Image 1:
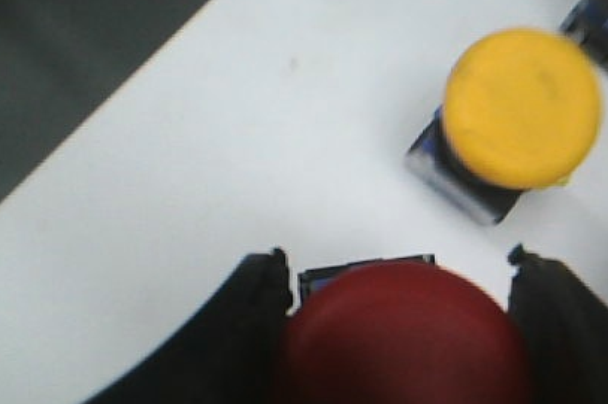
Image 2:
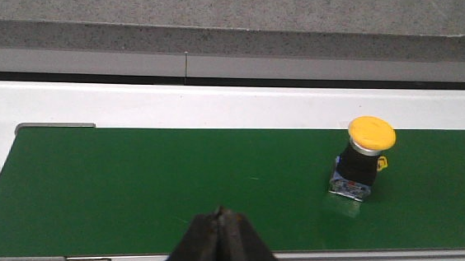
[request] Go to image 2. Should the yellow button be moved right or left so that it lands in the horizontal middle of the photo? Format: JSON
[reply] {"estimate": "left"}
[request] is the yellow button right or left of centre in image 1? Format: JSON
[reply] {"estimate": "right"}
